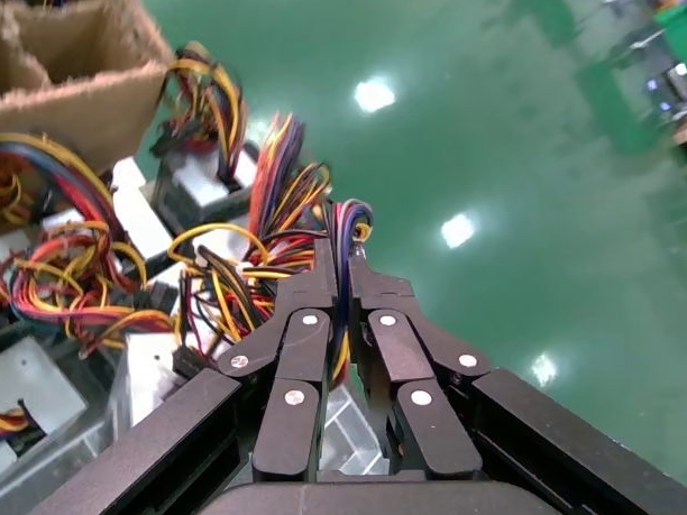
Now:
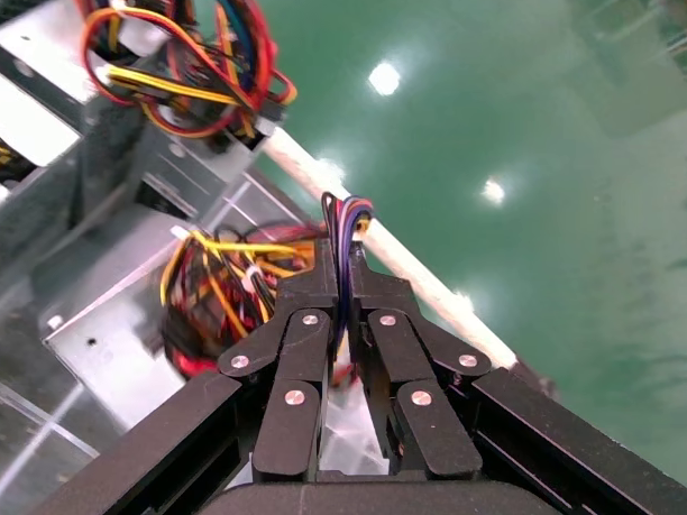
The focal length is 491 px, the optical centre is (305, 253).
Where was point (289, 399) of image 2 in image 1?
on the gripper
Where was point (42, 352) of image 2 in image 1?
hidden
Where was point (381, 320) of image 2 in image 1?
on the gripper
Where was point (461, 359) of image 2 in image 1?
on the gripper
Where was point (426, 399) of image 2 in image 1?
on the gripper
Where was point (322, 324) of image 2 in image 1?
on the gripper
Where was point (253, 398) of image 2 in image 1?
on the gripper
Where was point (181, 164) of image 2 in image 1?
hidden
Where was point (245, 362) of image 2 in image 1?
on the gripper
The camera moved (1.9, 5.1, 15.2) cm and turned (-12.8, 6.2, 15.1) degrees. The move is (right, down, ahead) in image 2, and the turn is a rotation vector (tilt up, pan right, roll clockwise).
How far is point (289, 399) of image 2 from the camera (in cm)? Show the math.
In image 1: it moves with the camera, so can't triangulate
Depth ≈ 8.8 cm
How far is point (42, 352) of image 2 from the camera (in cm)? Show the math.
In image 1: hidden, so can't triangulate
Depth ≈ 34.5 cm
